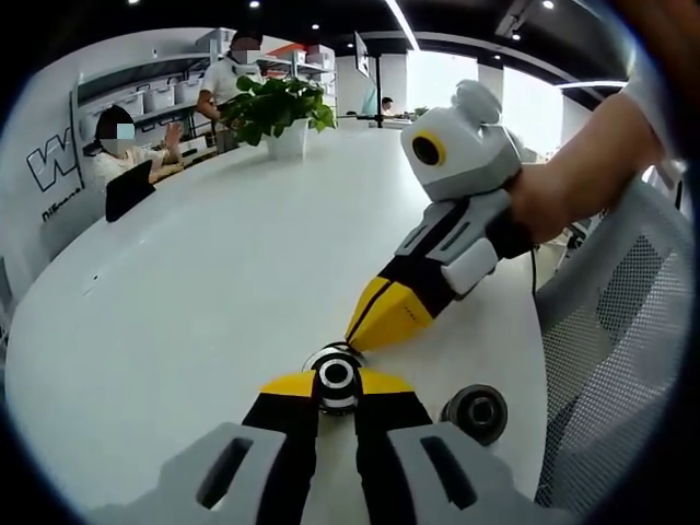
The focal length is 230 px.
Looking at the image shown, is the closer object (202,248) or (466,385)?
(466,385)

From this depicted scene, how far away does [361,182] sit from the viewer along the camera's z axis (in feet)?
1.456

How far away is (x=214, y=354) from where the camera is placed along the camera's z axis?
0.150 meters

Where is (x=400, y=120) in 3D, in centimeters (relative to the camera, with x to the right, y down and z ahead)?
(85.1, -228.4, 305.4)

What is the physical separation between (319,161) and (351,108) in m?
5.006

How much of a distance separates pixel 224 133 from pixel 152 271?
4.205ft

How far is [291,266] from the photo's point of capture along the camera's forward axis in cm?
23.4

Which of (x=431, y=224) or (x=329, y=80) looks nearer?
(x=431, y=224)

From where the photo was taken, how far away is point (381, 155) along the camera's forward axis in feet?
2.145

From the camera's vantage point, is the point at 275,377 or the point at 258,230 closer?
the point at 275,377

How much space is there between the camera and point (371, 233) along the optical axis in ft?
0.928

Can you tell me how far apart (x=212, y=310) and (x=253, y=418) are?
0.151 metres

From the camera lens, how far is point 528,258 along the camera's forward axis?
23.9 centimetres

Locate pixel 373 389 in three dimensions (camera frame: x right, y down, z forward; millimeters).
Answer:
(11, 53, 89)

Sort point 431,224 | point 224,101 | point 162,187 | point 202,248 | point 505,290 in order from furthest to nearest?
point 224,101, point 162,187, point 202,248, point 505,290, point 431,224

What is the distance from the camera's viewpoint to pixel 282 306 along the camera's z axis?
19.1 cm

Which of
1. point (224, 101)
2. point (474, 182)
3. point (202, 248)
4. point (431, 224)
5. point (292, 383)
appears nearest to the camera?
point (292, 383)

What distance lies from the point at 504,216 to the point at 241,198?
0.432 metres

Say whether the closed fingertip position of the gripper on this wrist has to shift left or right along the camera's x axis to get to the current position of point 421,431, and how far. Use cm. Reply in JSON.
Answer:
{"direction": "right", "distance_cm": 2.0}

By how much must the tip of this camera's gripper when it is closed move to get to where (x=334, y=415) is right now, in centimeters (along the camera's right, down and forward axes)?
(-1.1, 3.1, 0.2)

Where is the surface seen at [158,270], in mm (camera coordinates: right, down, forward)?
(-252, 6, 234)

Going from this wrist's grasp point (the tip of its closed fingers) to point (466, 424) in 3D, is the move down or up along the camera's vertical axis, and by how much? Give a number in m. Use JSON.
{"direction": "down", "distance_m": 0.029}

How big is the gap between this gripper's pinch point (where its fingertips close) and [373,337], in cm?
2.4

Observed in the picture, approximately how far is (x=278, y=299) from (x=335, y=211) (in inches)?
7.11

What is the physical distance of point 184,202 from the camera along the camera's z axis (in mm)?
430

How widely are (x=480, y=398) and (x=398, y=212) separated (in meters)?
0.277

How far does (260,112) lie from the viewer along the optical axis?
54.5 cm
